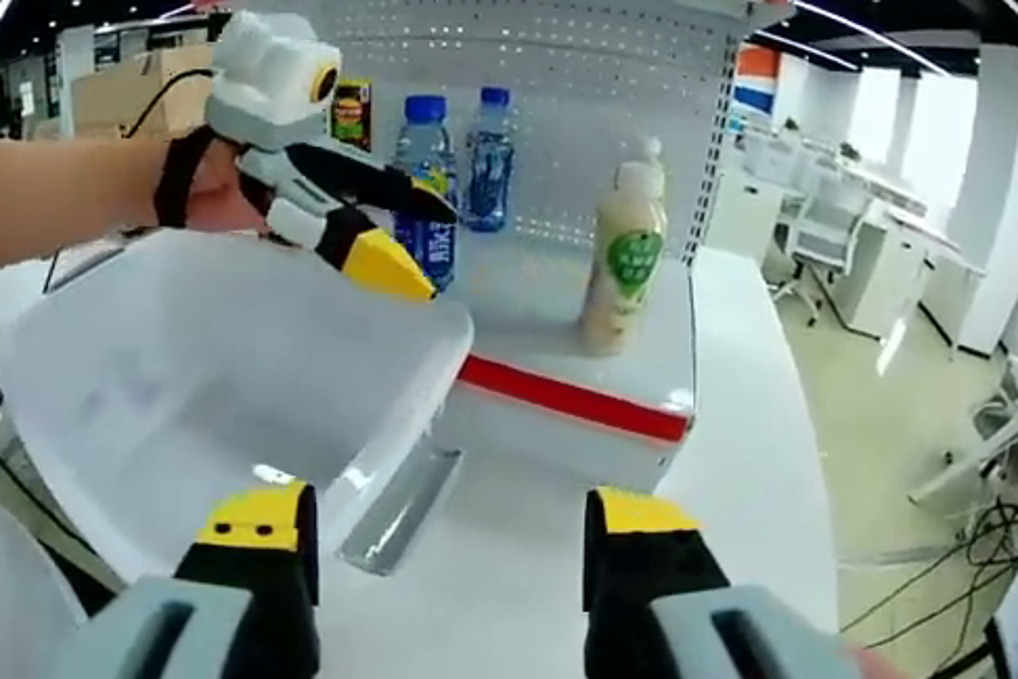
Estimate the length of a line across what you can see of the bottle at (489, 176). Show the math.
Actual size ≈ 20.3 cm
Edges: (488, 231), (492, 89)
Size in pixels = sqrt((492 - 488)^2 + (231 - 89)^2) = 142 px
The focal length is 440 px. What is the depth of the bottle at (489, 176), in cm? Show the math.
Distance from the camera = focal length * actual size / size in pixels = 440 * 20.3 / 142 = 62.9 cm
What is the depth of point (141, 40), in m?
4.856
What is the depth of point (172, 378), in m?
0.479
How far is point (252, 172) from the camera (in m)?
0.219
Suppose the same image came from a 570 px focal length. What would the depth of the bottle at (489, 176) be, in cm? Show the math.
Distance from the camera = focal length * actual size / size in pixels = 570 * 20.3 / 142 = 81.5 cm
